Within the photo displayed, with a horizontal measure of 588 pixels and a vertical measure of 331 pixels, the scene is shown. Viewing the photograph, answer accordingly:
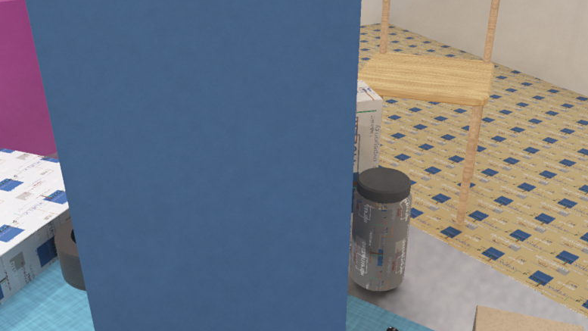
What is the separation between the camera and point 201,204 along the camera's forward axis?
356 millimetres

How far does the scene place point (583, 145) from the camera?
251.0cm

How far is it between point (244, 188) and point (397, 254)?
314 mm

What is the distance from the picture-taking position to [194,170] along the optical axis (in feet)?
1.131

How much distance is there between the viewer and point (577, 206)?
6.717ft

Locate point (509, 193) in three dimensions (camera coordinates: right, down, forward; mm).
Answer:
(807, 105, 2131)

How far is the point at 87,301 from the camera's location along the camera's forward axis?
2.060 feet

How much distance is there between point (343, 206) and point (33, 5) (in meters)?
0.214

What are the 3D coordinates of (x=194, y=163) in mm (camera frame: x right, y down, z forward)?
(-60, -1, 342)

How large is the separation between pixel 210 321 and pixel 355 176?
311 mm

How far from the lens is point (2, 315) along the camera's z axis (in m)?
0.607

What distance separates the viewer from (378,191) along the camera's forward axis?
58.5 centimetres

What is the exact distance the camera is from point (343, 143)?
345mm

